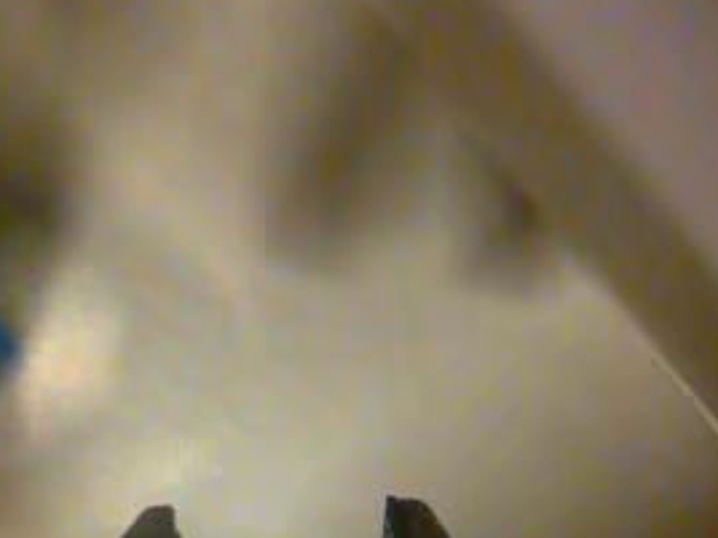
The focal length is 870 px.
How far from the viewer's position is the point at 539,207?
4.67 inches

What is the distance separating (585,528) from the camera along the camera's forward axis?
13.3cm

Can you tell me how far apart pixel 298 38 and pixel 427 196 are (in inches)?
1.06

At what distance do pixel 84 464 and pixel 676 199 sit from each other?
0.092m

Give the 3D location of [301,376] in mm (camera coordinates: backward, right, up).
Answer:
(-125, -9, -15)

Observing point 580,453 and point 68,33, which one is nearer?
point 68,33

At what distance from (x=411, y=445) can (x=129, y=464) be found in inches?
1.64

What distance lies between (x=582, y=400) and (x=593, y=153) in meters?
0.035

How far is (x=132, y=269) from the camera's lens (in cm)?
11.9

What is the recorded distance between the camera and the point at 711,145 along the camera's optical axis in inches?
4.60

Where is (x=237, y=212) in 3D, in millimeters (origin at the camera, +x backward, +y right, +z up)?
(-117, -17, 8)

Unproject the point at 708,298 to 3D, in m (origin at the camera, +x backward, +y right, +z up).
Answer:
(-0.123, 0.046, -0.004)

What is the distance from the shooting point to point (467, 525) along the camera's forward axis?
0.133 metres

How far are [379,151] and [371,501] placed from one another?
2.06 inches

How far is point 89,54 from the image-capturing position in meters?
0.109

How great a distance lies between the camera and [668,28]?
112 mm

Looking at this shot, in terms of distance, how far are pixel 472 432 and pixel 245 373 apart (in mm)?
34

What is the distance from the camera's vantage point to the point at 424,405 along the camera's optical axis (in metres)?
0.127

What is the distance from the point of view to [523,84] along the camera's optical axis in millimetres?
114

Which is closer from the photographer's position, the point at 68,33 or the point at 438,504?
the point at 68,33
